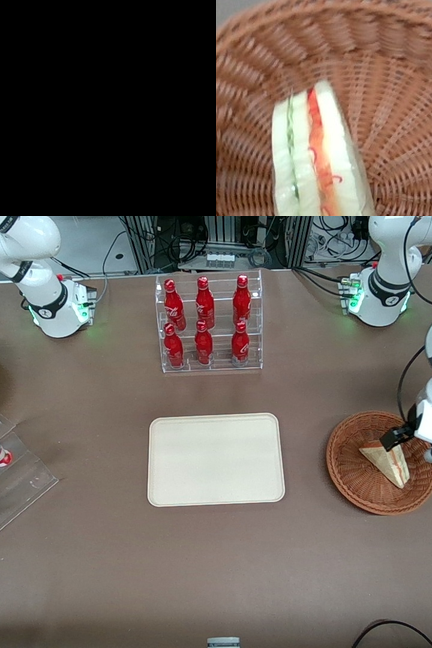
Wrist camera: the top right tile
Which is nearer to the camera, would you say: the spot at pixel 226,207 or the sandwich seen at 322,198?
The sandwich seen at 322,198
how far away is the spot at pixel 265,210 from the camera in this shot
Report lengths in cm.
32.7 cm
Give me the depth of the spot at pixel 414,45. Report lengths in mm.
294 mm
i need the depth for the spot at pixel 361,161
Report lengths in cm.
29.9 cm
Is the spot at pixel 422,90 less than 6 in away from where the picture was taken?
No
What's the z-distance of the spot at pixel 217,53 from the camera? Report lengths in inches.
11.3 in
